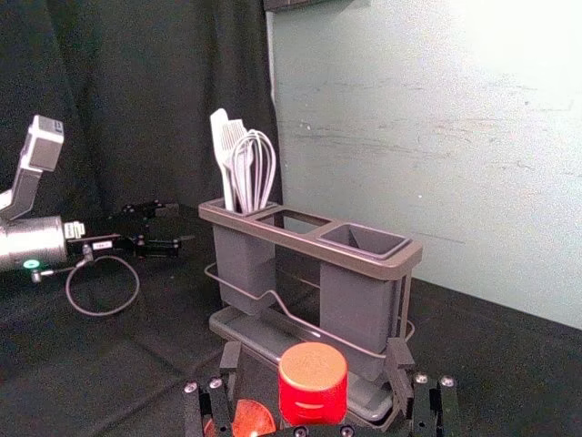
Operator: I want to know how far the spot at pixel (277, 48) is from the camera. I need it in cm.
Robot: About 95.1cm
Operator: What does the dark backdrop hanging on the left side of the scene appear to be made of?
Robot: The backdrop appears to be made of black fabric.
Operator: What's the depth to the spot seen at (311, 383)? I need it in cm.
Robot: About 13.7cm
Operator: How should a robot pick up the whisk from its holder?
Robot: The robot should grasp the whisk gently and lift it straight up so that its wires do not bend or catch on the neighbouring utensils.
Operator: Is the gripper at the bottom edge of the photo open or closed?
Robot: It is open.
